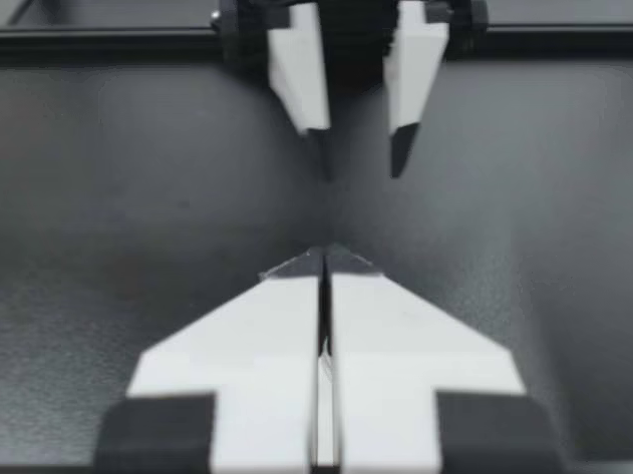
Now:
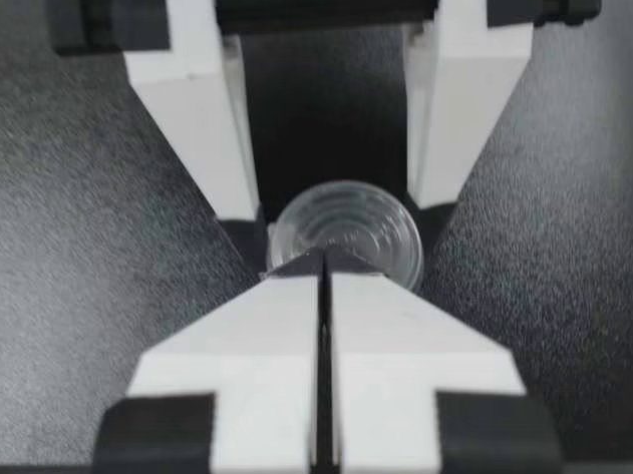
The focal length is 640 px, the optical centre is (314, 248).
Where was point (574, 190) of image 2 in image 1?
[507, 326]
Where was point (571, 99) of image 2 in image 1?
[503, 278]
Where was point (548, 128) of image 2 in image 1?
[489, 293]
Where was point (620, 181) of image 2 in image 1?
[535, 322]
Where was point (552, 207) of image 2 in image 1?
[493, 335]
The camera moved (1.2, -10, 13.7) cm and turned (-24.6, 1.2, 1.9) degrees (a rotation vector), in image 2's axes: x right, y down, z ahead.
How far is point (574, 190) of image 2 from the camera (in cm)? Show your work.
Same point in image 1: (507, 326)
Lens distortion: small
Corrected for the turn = (507, 326) rotated by (24.6, -1.2, -1.9) degrees = (498, 38)
Parallax in y = 38 - 190 = -152 px
Pixels from centre = 38 - 248 = -210 px
Depth = (focal length * move down - pixels from centre * move ahead) / parallax = (640 * (-10) - (-210) * 13.7) / (-152) = (-6400 - (-2877)) / (-152) = -3523 / (-152) = 23.2 cm
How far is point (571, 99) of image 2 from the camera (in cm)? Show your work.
Same point in image 1: (503, 278)
Lens distortion: small
Corrected for the turn = (503, 278) rotated by (24.6, -1.2, -1.9) degrees = (499, -16)
Parallax in y = -16 - 99 = -115 px
Pixels from centre = -16 - 248 = -264 px
Depth = (focal length * move down - pixels from centre * move ahead) / parallax = (640 * (-10) - (-264) * 13.7) / (-115) = (-6400 - (-3616.8)) / (-115) = -2783.2 / (-115) = 24.2 cm
